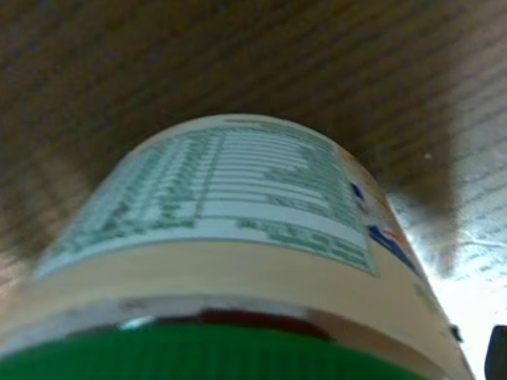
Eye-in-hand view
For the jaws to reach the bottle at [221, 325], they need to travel 0.4 cm to the left, 4.7 cm up and 4.1 cm back.
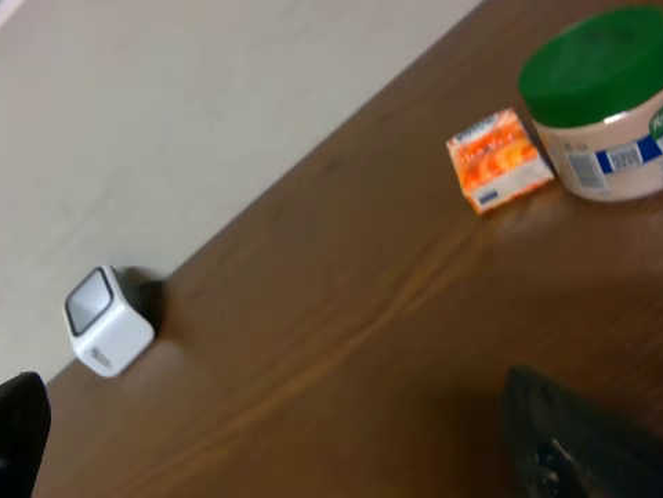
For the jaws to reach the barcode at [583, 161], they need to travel 17.1 cm to the right, 1.3 cm up and 17.0 cm forward.
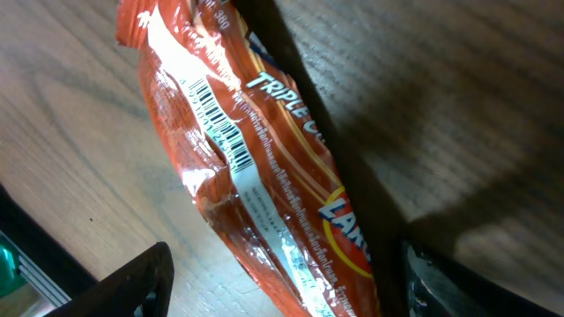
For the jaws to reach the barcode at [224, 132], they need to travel 1.6 cm to the left, 4.3 cm up and 0.8 cm forward.
